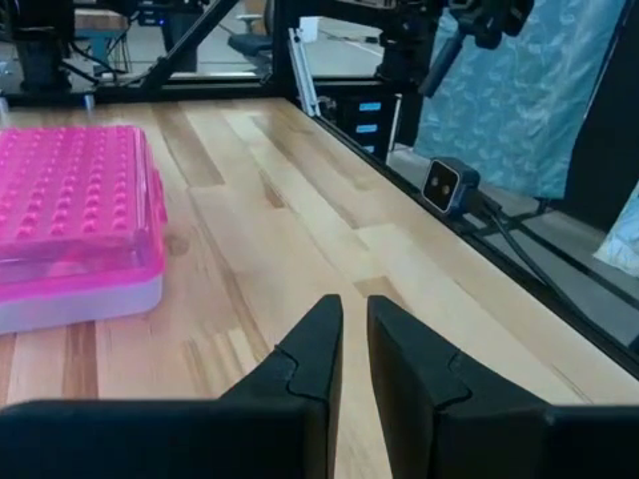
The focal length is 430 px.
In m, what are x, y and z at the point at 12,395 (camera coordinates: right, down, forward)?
(-0.164, 0.084, 0.227)

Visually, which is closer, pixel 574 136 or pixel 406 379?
pixel 406 379

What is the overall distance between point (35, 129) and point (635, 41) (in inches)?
71.70

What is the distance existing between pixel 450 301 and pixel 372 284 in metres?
0.06

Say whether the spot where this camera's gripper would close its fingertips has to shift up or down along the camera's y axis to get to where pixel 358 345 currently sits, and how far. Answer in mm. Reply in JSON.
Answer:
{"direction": "down", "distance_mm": 49}

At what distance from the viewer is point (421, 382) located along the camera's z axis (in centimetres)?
6.6

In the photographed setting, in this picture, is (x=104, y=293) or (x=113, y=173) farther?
(x=113, y=173)

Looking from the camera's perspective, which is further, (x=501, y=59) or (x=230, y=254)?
(x=501, y=59)

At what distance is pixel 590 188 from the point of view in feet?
5.61

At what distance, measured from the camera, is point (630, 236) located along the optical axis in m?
1.49

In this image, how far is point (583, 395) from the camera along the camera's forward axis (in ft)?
0.86

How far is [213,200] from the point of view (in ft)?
1.39

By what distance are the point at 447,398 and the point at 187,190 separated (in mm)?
412

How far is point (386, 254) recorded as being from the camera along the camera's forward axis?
0.37m

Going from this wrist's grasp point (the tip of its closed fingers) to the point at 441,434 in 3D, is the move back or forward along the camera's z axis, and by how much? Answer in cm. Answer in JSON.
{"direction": "back", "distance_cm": 5.0}

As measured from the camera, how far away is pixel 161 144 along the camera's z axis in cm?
52.9

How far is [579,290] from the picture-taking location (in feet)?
1.16

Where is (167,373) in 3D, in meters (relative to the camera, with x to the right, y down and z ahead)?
(-0.088, 0.078, 0.248)

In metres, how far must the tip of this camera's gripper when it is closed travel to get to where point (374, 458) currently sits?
0.14

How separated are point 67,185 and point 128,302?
97mm

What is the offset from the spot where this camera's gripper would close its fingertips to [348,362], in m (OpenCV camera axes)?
(0.008, 0.057, 0.158)

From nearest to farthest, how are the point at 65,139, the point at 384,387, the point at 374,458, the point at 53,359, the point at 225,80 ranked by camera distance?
the point at 384,387 < the point at 374,458 < the point at 53,359 < the point at 65,139 < the point at 225,80

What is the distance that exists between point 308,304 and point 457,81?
2.15m

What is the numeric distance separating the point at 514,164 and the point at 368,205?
175.6cm

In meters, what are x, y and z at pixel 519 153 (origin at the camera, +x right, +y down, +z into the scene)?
(0.897, -0.384, 1.922)

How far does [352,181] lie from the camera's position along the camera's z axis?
19.39 inches

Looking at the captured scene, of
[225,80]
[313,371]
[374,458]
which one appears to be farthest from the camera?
[225,80]
